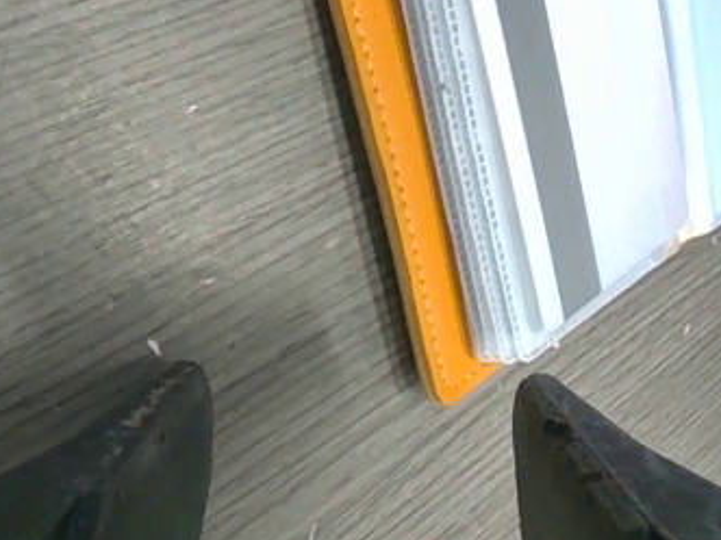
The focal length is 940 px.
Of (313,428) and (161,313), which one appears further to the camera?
(313,428)

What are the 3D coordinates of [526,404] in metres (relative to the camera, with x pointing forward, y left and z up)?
(0.131, -0.023, -0.019)

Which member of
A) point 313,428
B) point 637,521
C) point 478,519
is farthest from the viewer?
point 478,519

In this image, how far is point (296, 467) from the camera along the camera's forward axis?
16.7 centimetres

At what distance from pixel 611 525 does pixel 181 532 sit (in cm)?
6.2

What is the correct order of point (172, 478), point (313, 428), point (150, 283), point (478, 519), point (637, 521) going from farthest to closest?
point (478, 519)
point (313, 428)
point (150, 283)
point (172, 478)
point (637, 521)

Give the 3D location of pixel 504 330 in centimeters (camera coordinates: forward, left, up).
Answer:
(17.4, -2.7, -1.1)

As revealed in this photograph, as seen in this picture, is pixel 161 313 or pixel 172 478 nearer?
pixel 172 478

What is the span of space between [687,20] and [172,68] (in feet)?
0.373

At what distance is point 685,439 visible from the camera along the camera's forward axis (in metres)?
0.243

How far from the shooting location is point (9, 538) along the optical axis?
0.263ft

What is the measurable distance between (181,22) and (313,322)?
0.055 m

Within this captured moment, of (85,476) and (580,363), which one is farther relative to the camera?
(580,363)

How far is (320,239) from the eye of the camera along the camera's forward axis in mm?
163

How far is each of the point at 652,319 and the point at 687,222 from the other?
1.17 inches

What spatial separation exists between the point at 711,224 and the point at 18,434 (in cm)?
15.5

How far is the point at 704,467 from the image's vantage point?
0.250 meters

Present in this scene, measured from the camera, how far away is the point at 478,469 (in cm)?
19.6

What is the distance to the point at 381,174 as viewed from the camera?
16.2cm

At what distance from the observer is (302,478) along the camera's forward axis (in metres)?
0.168

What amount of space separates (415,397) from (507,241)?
3.6 cm

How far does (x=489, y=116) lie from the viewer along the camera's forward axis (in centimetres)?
16.4

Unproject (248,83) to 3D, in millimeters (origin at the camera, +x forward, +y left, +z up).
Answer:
(150, 18, 30)
